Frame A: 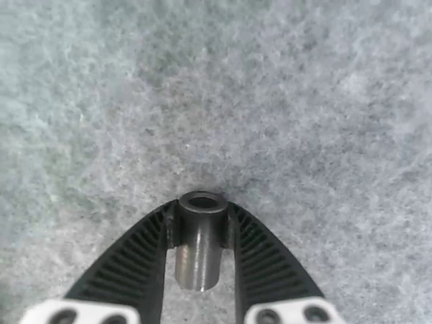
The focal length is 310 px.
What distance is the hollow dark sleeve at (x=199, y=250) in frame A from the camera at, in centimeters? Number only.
11.2
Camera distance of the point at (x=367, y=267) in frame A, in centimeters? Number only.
12.7
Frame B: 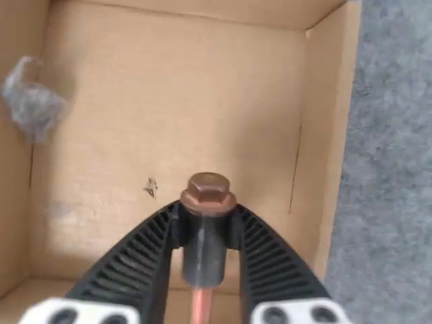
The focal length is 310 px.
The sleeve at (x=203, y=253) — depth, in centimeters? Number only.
11.7
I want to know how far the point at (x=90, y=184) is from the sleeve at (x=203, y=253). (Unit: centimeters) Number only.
10.4
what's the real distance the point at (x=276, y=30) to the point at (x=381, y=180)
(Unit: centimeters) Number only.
10.9
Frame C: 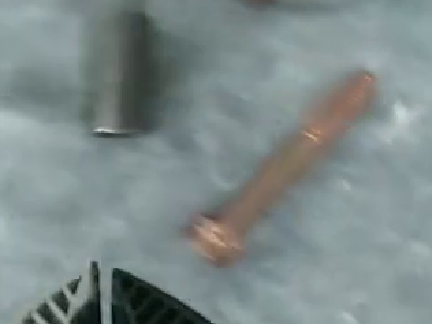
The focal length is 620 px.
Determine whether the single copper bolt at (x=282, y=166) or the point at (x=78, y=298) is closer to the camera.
point at (x=78, y=298)
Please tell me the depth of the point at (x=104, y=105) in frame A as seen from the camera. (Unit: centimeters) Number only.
11.6
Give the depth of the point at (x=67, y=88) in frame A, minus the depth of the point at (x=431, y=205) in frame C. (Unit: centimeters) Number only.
-8.1
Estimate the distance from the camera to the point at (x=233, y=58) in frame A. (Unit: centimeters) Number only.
10.7
